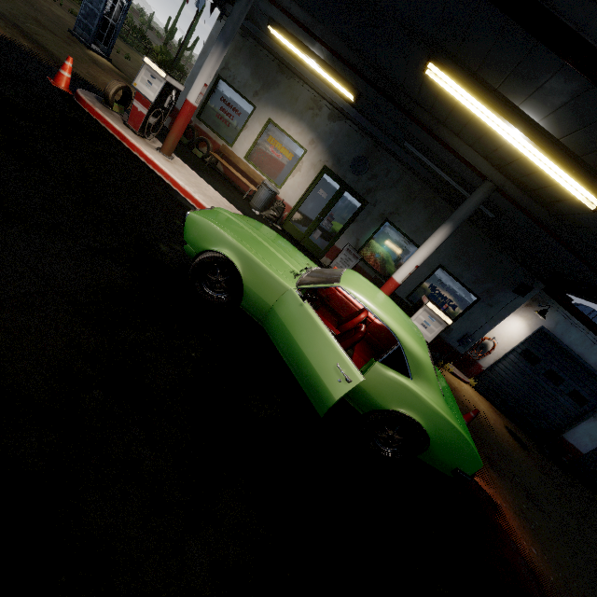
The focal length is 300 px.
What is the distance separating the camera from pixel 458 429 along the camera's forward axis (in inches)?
142

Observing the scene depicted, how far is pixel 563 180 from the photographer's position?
3967 millimetres

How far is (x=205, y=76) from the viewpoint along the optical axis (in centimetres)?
668

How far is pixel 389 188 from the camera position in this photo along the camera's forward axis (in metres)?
9.64

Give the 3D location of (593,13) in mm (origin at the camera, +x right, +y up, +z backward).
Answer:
(2115, 2042, -2139)

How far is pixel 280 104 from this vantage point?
9.89m

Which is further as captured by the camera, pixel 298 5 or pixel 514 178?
pixel 298 5

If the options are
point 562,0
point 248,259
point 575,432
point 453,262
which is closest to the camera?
point 562,0

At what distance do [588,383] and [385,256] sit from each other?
840cm

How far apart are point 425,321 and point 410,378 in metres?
3.01

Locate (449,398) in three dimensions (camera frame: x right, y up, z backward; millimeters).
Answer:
(2153, -1433, -4266)

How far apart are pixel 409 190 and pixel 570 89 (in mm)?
6786

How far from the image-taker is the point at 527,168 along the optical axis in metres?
4.76

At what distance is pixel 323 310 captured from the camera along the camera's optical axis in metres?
5.25

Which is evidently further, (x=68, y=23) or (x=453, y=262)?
(x=68, y=23)

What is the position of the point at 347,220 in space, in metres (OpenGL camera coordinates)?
(1.69, 2.68, -10.29)

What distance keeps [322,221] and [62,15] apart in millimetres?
17548

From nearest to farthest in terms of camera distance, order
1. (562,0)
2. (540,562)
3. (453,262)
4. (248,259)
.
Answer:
1. (562,0)
2. (248,259)
3. (540,562)
4. (453,262)

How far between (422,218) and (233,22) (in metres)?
7.07

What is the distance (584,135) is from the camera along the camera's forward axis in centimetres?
330

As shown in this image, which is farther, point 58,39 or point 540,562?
point 58,39

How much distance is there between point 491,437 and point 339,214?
795 centimetres

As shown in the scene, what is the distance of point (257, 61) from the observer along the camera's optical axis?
32.0ft
